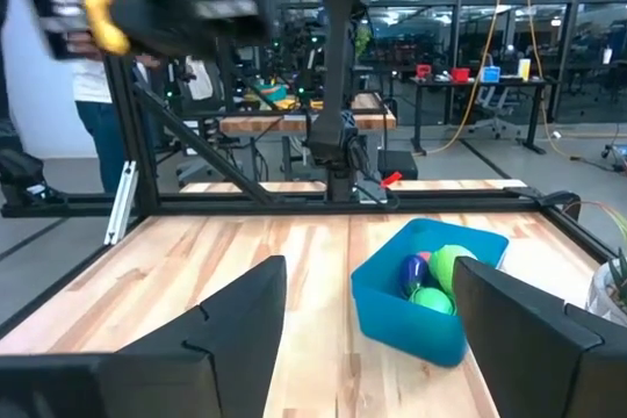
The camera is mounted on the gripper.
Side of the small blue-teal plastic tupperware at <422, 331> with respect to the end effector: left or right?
Right
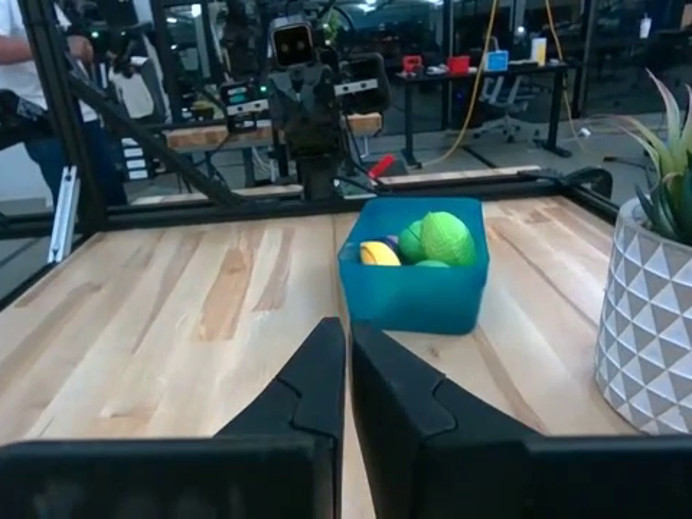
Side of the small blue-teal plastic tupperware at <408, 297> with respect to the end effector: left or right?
Right
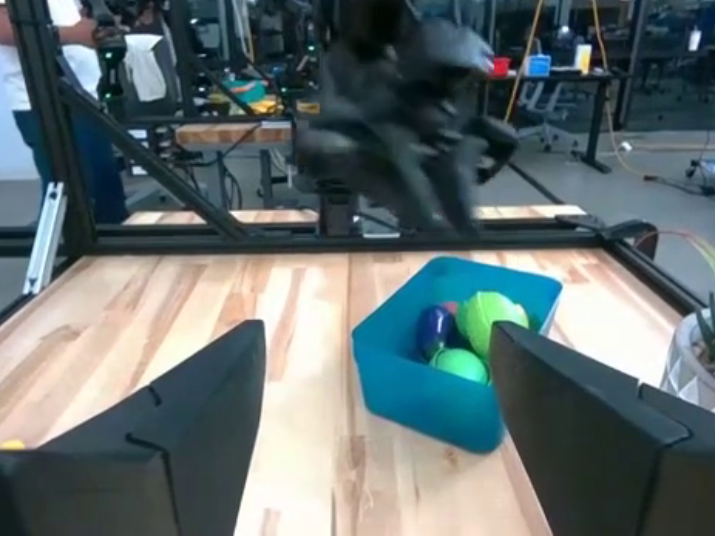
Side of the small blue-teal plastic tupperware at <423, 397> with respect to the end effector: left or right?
Right
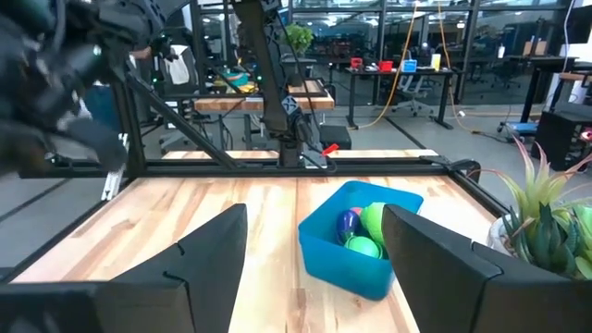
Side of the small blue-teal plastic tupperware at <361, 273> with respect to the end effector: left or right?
Right
